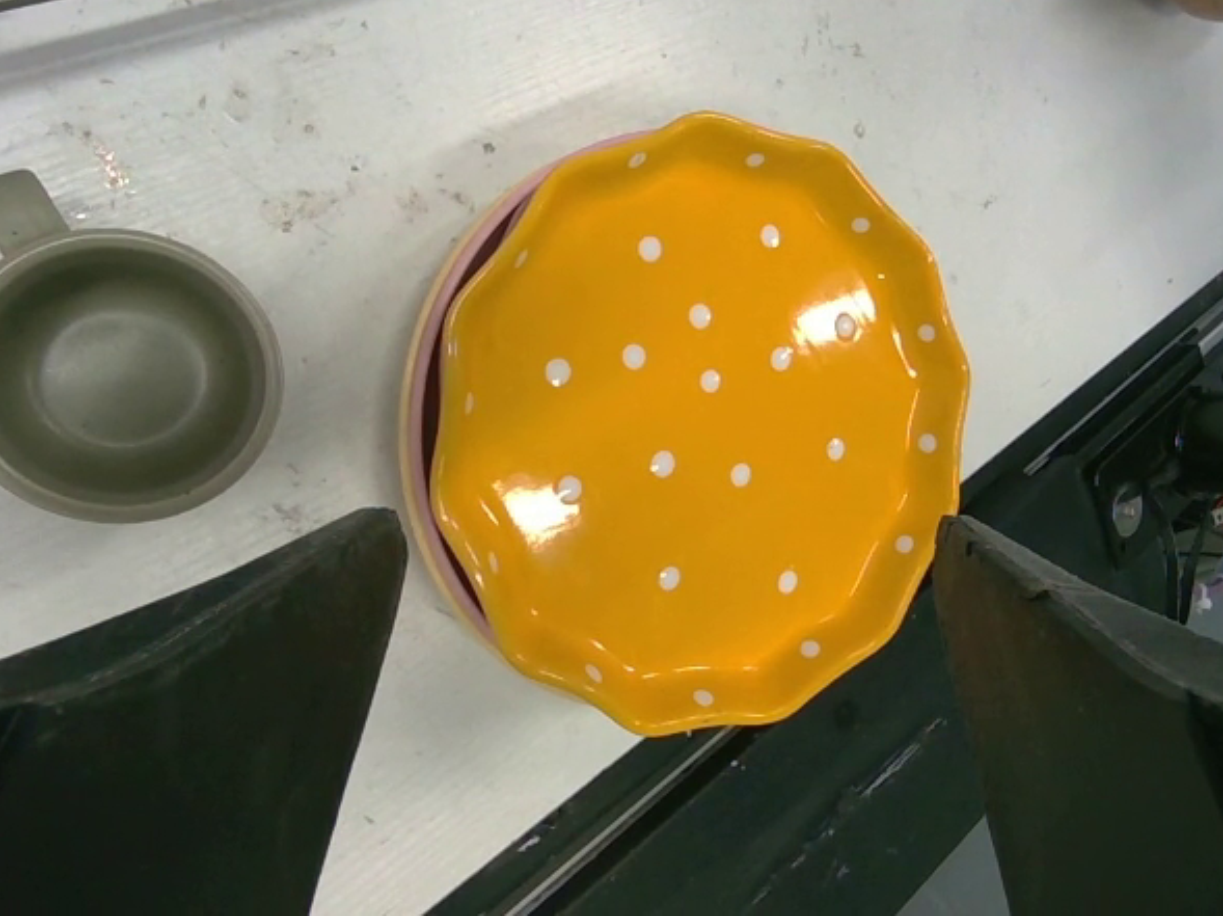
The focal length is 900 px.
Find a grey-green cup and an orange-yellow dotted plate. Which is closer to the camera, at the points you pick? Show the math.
Grey-green cup: at (111, 349), depth ≈ 23.8 cm
Orange-yellow dotted plate: at (704, 376), depth ≈ 29.6 cm
Comparison: 23.8 < 29.6
Closer to the camera: grey-green cup
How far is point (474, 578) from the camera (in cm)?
25.1
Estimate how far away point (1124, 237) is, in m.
0.512
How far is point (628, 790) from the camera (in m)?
0.350
